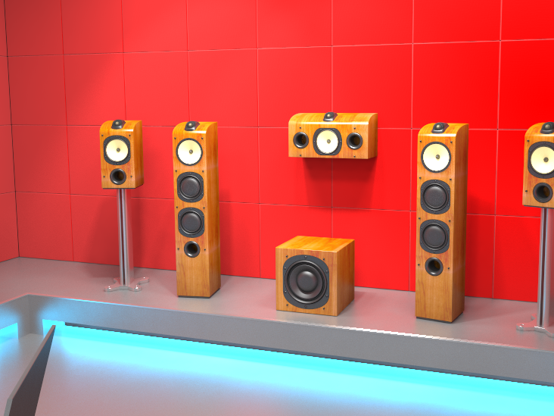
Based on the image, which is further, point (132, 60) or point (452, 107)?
point (132, 60)

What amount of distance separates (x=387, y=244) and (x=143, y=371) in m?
1.61

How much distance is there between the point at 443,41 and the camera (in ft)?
12.5

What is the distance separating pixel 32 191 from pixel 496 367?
356 cm

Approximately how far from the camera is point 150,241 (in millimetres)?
4781

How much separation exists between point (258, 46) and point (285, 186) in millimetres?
905

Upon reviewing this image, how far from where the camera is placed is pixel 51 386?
3.46m

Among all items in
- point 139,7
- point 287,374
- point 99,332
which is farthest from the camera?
point 139,7

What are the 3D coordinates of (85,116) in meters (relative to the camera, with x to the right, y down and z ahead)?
(-1.35, -0.65, 4.83)

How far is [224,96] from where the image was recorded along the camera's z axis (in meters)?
4.40

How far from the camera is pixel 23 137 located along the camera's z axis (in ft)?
16.6

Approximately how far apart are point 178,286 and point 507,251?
195 centimetres

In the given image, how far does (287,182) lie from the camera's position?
4.32 m

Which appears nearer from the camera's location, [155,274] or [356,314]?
[356,314]

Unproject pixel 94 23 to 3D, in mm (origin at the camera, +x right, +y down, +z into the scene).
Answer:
(-1259, -1276, 4697)

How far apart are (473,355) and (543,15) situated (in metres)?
1.88

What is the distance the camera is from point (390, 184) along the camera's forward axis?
4063 millimetres

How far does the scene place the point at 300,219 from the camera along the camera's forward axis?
170 inches

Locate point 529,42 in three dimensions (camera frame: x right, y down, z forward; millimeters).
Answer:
(1407, -920, 3643)

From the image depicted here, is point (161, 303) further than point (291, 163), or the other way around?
point (291, 163)

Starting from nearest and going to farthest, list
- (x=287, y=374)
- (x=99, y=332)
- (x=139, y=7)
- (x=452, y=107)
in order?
(x=287, y=374)
(x=452, y=107)
(x=99, y=332)
(x=139, y=7)

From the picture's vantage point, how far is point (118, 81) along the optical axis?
15.4 feet

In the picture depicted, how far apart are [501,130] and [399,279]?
1092mm
